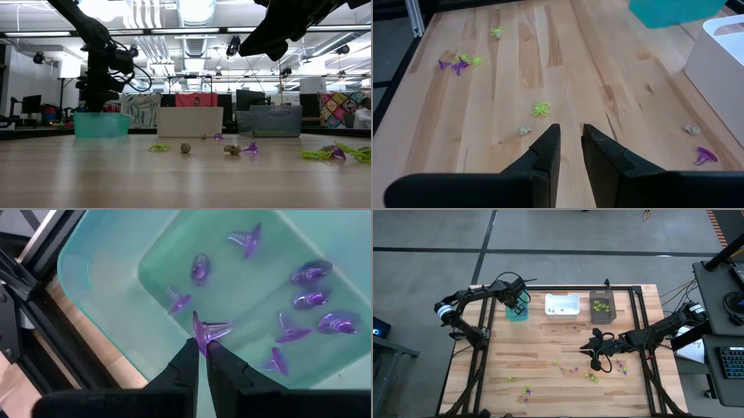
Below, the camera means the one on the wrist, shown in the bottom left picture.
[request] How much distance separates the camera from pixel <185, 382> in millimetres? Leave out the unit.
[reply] 61
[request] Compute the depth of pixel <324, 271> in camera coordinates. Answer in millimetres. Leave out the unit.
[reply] 129
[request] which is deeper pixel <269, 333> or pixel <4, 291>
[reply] pixel <4, 291>
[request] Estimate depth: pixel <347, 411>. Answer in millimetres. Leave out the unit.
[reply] 36
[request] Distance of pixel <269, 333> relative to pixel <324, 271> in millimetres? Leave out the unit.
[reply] 55
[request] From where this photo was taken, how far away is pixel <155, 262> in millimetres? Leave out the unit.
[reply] 161
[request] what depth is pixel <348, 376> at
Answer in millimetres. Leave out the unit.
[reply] 140
